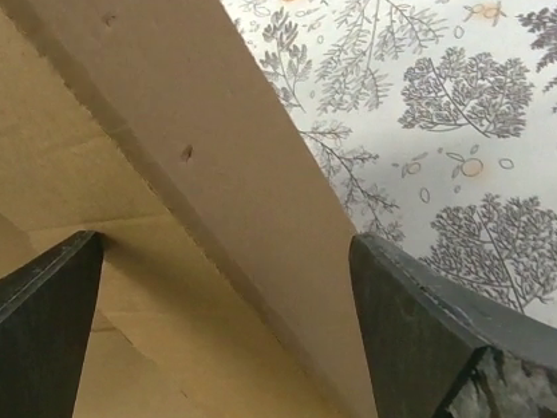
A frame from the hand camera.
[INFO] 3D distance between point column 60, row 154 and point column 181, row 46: 4cm
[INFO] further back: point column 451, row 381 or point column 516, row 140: point column 516, row 140
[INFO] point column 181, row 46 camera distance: 13cm
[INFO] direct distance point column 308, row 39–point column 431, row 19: 8cm
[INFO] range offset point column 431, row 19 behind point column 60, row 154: 19cm
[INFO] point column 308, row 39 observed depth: 37cm
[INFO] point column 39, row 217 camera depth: 15cm
